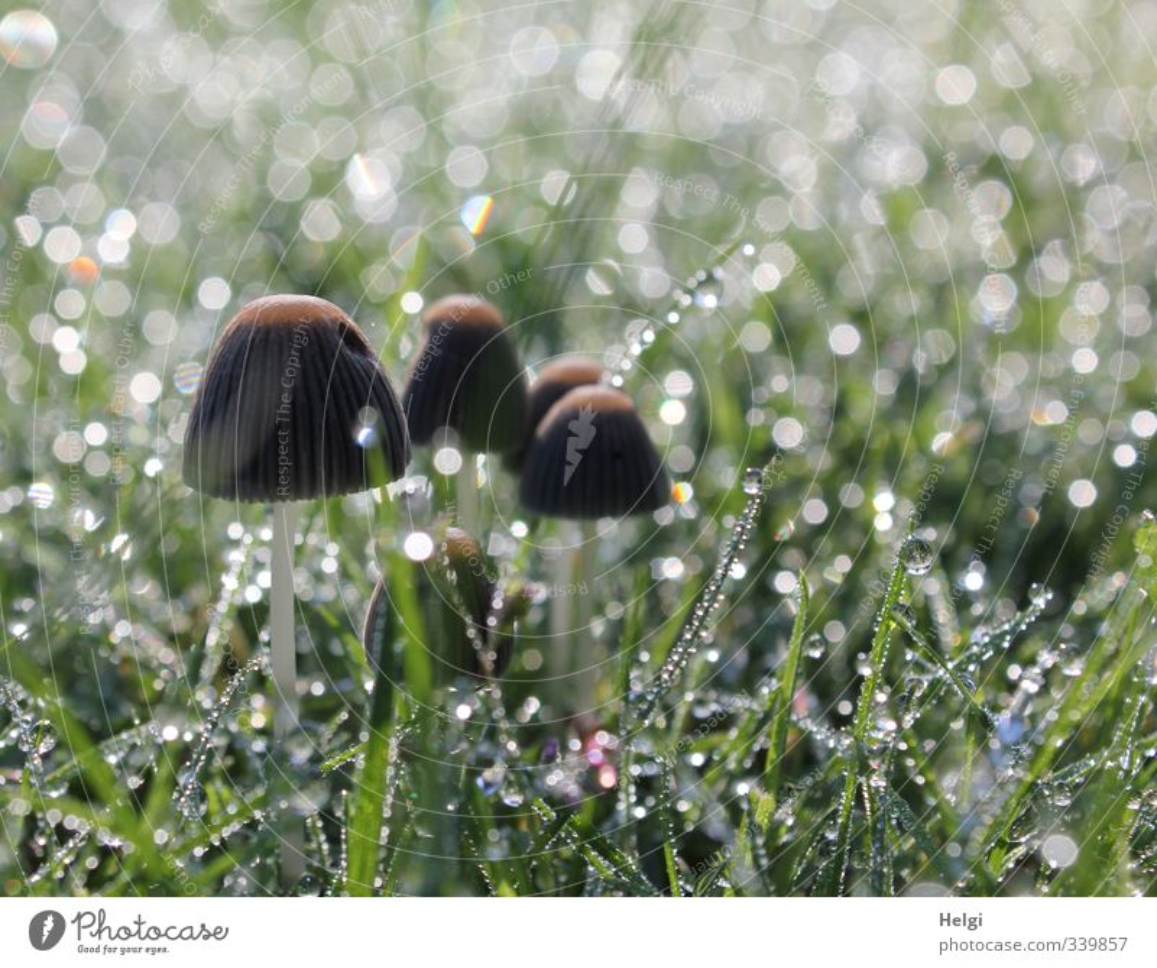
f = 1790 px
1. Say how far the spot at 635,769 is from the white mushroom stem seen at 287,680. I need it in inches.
approximately 1.4 in
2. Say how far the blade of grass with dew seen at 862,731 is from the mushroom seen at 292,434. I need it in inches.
approximately 2.3 in
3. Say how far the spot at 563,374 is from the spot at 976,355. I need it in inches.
approximately 3.0 in
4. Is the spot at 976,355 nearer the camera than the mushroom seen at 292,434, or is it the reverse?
the mushroom seen at 292,434
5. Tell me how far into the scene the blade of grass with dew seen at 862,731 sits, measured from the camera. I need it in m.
approximately 0.163 m
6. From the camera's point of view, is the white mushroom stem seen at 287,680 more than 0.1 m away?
yes
